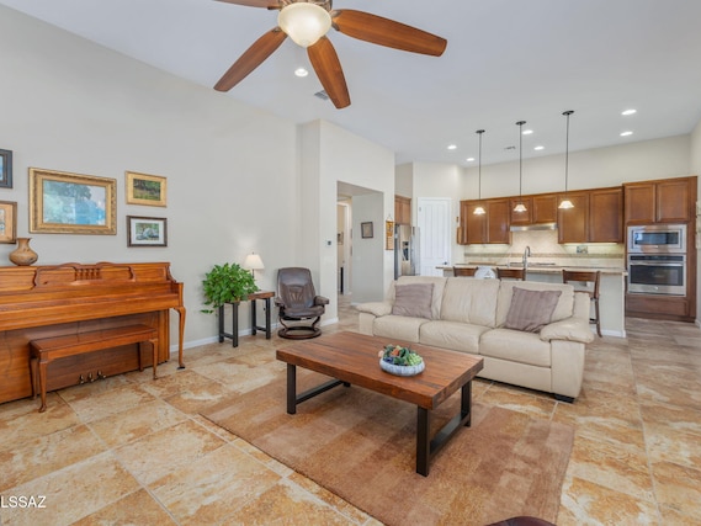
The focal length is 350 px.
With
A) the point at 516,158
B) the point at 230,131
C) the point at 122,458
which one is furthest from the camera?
the point at 516,158

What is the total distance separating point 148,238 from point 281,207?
2000 millimetres

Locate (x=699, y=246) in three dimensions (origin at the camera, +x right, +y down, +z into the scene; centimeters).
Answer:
(538, -25, 567)

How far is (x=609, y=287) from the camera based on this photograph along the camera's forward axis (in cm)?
496

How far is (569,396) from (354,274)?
16.0ft

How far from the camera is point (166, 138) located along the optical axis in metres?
3.82

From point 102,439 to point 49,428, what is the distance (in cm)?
48

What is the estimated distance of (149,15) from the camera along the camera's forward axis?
2860 mm

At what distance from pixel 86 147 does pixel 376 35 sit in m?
2.90

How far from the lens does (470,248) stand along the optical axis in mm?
8424

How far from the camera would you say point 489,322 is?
366 cm

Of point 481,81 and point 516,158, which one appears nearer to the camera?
point 481,81

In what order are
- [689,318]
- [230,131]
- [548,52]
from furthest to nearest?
[689,318] > [230,131] > [548,52]

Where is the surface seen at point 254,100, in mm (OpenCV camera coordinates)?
(-1281, -2150, 4511)

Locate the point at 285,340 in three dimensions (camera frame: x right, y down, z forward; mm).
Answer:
(-886, 1038, 4592)

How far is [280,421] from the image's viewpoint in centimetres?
243

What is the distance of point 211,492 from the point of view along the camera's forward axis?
1727 mm

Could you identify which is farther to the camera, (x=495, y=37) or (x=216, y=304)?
(x=216, y=304)

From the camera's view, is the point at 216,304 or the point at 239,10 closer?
the point at 239,10

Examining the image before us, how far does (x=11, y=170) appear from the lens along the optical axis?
9.06 feet

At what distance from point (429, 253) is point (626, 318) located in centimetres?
362

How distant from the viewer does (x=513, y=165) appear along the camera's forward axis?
784 cm

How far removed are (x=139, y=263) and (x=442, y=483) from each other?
11.3 ft
